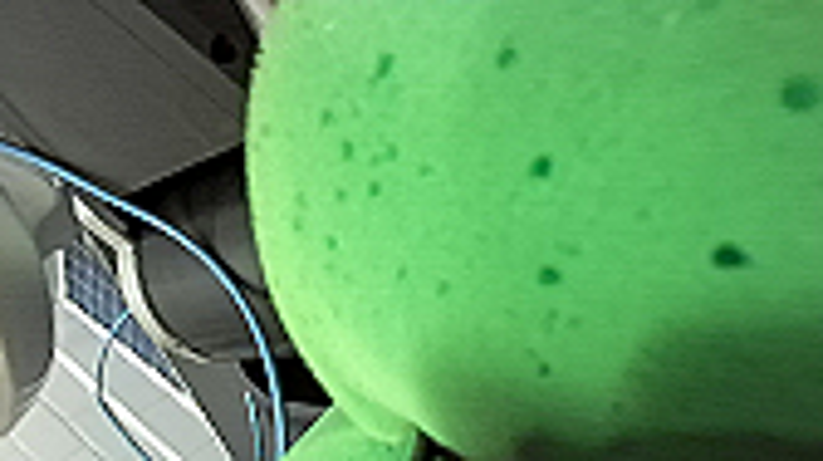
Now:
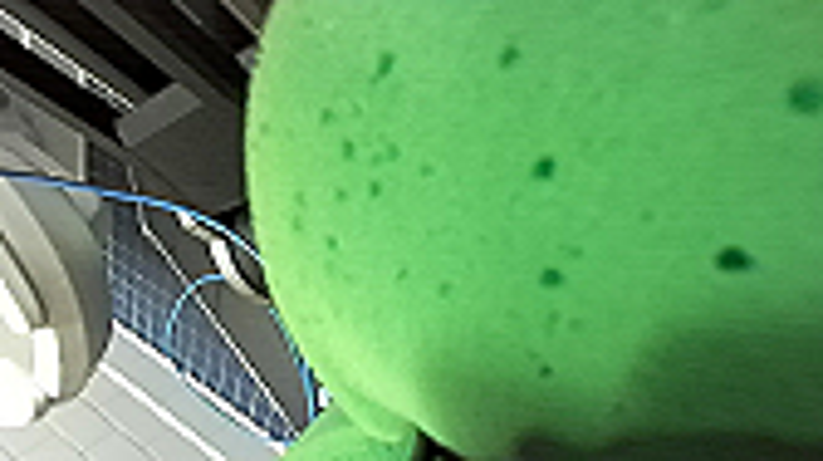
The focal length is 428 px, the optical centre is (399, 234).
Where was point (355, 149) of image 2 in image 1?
moved
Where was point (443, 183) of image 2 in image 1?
moved
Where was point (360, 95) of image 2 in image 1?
moved
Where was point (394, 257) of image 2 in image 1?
moved
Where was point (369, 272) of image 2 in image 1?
moved
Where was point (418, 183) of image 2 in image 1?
moved
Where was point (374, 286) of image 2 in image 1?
moved
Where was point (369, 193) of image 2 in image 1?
moved
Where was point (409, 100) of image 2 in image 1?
moved
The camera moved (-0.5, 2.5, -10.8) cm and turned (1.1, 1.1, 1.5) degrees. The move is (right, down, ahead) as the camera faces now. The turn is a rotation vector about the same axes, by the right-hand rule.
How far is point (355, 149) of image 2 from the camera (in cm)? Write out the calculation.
In image 1: it moved, so can't triangulate
Depth ≈ 6.7 cm
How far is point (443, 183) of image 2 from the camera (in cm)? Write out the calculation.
In image 1: it moved, so can't triangulate
Depth ≈ 6.0 cm
